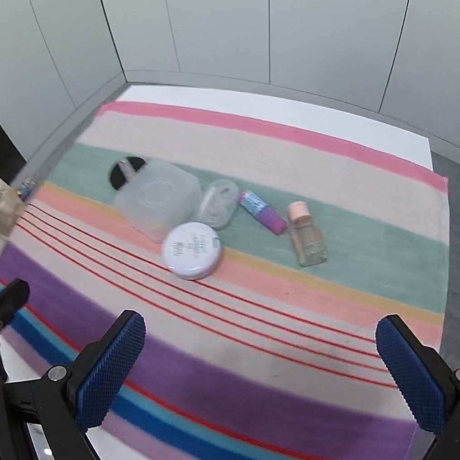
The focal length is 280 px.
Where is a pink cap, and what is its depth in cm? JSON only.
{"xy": [296, 210], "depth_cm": 27.0}
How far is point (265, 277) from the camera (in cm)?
25.9
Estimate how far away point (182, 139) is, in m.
0.36
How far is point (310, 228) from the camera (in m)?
0.26
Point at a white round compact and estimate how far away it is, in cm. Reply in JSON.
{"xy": [190, 248], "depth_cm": 25.7}
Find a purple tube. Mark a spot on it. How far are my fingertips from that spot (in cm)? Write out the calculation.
Where the fingertips would meet: at (260, 311), depth ≈ 12.9 cm
Purple tube: at (251, 201), depth ≈ 28.1 cm
Forward = object depth − fingertip depth = 28.1 − 12.9 = 15.2 cm
Right of the fingertips ≈ -0.9 cm
Down from the fingertips ≈ -6.9 cm
Total distance = √(forward² + right² + down²) = √(15.2² + (-0.9)² + (-6.9)²) = 16.7 cm
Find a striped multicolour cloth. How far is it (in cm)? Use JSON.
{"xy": [258, 414], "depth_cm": 19.7}
